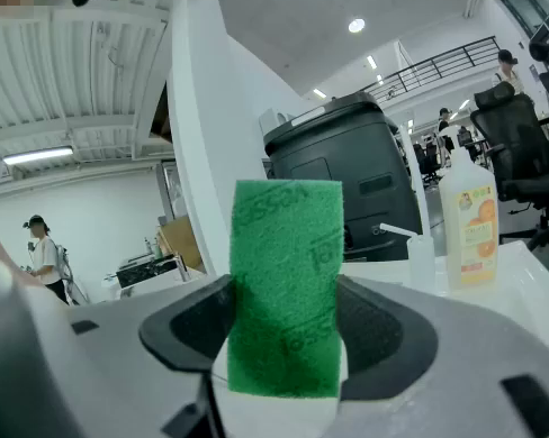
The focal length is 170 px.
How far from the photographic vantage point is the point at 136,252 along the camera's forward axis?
2999 millimetres

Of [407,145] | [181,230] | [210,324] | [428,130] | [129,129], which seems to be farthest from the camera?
[428,130]

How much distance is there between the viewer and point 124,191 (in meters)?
2.962

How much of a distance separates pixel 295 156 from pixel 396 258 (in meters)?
0.550

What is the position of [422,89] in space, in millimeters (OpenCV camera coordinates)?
(4393, -3681, 3065)

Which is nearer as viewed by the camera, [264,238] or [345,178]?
[264,238]

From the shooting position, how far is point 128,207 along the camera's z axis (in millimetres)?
3001

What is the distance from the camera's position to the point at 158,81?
1457mm

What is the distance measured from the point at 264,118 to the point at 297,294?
2.199 meters

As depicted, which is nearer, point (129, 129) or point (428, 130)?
point (129, 129)

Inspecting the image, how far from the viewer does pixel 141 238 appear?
3.104 metres

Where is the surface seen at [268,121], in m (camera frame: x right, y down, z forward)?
(-0.084, -1.185, 1.859)

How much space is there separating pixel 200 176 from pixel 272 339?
58.6 cm

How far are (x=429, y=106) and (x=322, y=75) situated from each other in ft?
11.212

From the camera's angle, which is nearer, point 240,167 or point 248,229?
point 248,229

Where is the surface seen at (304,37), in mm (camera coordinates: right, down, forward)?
(629, -3959, 2441)

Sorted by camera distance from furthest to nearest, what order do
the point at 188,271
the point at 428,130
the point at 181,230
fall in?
1. the point at 428,130
2. the point at 181,230
3. the point at 188,271

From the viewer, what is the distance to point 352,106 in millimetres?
457

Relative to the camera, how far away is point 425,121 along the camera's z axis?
11.471 feet

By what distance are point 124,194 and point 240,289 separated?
4.322m

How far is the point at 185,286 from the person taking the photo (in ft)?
0.242

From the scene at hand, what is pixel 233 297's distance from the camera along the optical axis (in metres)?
0.094

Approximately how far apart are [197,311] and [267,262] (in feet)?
0.138
